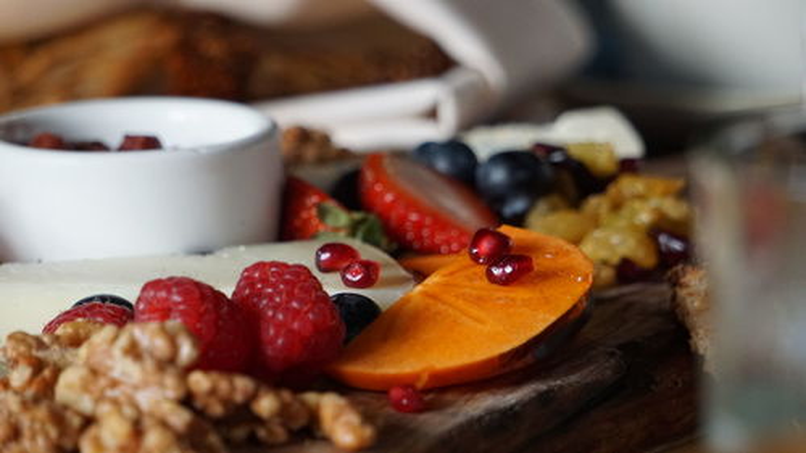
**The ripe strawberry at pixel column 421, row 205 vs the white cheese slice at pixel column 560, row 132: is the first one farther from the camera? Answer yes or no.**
No

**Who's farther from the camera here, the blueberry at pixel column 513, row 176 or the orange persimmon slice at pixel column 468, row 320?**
blueberry

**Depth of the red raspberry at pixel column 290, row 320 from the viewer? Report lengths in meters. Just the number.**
0.371

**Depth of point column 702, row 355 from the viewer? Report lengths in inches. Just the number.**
15.9

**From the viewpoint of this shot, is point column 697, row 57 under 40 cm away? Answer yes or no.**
No

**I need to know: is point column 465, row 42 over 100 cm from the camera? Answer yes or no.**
No

